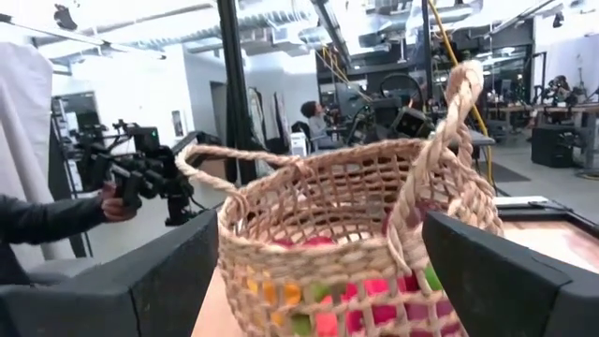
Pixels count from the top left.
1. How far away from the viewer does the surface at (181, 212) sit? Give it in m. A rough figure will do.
Approx. 0.90 meters
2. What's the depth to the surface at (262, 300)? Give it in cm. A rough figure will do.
Approx. 22 centimeters
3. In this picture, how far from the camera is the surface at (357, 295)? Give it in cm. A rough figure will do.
Approx. 19 centimeters
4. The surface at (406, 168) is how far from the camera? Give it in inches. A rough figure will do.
Approx. 17 inches
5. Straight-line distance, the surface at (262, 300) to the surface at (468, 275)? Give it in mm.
Approx. 172 millimeters
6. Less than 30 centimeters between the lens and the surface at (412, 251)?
Yes
